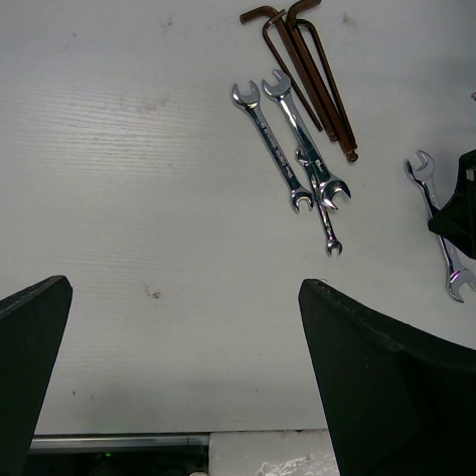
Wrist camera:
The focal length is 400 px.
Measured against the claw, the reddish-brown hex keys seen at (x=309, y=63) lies right.
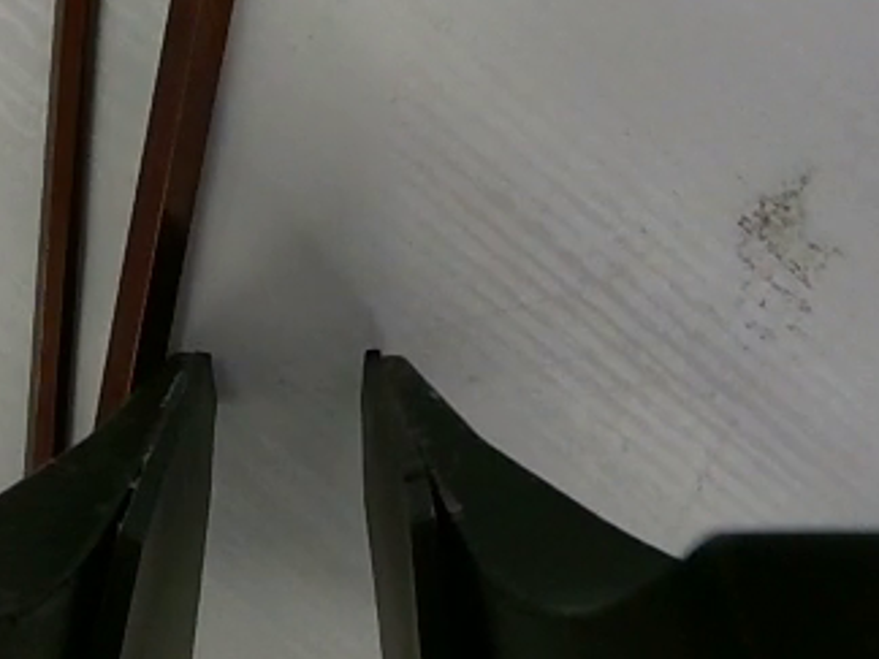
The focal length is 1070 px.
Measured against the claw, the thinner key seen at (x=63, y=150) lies left.
